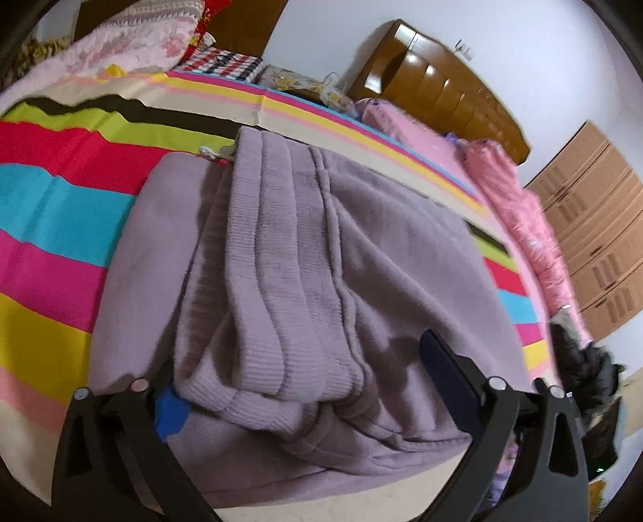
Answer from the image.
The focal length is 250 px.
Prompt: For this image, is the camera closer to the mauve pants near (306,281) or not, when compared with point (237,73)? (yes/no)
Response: yes

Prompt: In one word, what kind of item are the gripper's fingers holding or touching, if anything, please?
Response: Clothing

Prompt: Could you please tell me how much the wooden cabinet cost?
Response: I'm sorry, but the photo can't tell me its price.

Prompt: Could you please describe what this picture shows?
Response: A folded mauve garment lies on a bed with a colourful striped cover, with black gripper fingers in the foreground and a wooden headboard and wooden cabinet in the background.

